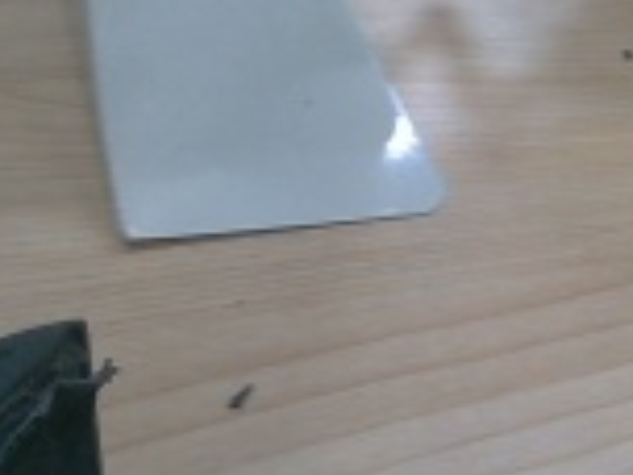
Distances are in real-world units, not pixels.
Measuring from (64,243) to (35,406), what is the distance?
0.13 meters

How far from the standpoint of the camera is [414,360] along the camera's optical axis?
0.662 feet

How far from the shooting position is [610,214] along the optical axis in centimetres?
24.4

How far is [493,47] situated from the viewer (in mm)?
291

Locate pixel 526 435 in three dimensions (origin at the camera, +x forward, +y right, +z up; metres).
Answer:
(0.191, 0.046, -0.043)

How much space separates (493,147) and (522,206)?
23 millimetres

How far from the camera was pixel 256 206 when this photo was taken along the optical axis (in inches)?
8.91

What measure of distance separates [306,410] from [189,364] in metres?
0.03

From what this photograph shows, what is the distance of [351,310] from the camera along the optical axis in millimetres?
209

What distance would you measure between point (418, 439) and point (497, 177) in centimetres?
9.0

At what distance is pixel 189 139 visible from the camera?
0.24 m

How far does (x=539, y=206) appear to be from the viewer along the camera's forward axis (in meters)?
0.24

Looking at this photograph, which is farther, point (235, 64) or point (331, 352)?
point (235, 64)

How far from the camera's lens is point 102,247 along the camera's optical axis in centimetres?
21.1

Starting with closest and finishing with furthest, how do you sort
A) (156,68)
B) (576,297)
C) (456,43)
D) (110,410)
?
(110,410)
(576,297)
(156,68)
(456,43)

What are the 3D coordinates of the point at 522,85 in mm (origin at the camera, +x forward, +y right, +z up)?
(280, 64, 46)

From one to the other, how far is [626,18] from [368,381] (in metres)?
0.19

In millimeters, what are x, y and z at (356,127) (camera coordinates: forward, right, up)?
(253, 11, 30)

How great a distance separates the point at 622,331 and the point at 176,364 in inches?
4.21

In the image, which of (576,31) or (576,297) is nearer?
(576,297)

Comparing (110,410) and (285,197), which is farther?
(285,197)

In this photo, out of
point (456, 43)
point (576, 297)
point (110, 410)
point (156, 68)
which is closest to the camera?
point (110, 410)

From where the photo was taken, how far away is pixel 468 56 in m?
0.29
